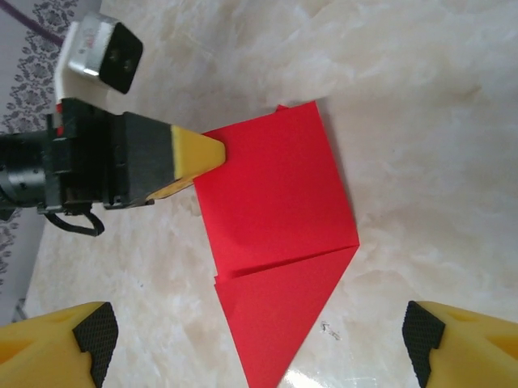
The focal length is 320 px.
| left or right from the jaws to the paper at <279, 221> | Right. |
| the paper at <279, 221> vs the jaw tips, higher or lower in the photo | Higher. |
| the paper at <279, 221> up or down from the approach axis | Down. |
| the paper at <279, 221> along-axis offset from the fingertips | 4.4 inches. |
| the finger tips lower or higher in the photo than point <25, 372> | Higher. |
